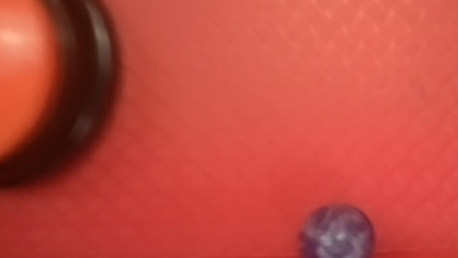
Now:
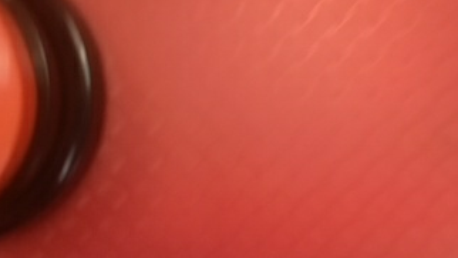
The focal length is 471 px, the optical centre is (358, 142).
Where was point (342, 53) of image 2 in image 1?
[323, 18]
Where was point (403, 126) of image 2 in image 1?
[382, 82]
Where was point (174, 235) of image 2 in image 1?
[182, 185]
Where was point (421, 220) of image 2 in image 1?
[403, 168]
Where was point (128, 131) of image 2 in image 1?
[140, 94]
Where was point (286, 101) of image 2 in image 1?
[275, 63]
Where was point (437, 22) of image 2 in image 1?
out of view
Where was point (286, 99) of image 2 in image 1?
[275, 61]
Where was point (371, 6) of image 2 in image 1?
out of view
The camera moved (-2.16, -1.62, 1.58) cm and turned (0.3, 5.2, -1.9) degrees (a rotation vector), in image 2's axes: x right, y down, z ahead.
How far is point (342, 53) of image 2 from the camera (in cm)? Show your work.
In image 1: (323, 18)
Lens distortion: small
Without the rotation = (323, 18) rotated by (-0.3, -5.2, 1.9) degrees = (284, 18)
Shift in x = 284 − 342 = -58 px
Pixels from centre = 284 − 358 = -74 px
Depth = (focal length × move right − pixels from centre × move ahead) / shift = (471 × (-2.16) − (-74) × 1.58) / (-58) = (-1017.36 − (-116.92)) / (-58) = -900.44 / (-58) = 15.5 cm
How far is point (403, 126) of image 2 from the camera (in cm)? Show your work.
In image 1: (382, 82)
Lens distortion: small
Without the rotation = (382, 82) rotated by (-0.3, -5.2, 1.9) degrees = (341, 85)
Shift in x = 341 − 403 = -62 px
Pixels from centre = 341 − 358 = -17 px
Depth = (focal length × move right − pixels from centre × move ahead) / shift = (471 × (-2.16) − (-17) × 1.58) / (-62) = (-1017.36 − (-26.86)) / (-62) = -990.5 / (-62) = 16.0 cm
